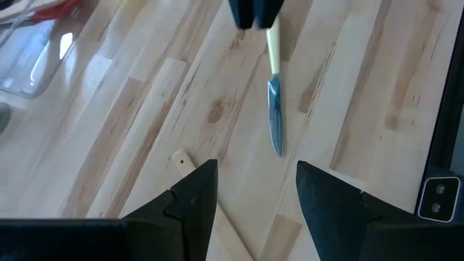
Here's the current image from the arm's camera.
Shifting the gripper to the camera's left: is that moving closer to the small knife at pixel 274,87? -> no
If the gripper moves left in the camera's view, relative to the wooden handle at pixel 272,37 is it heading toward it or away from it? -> away from it
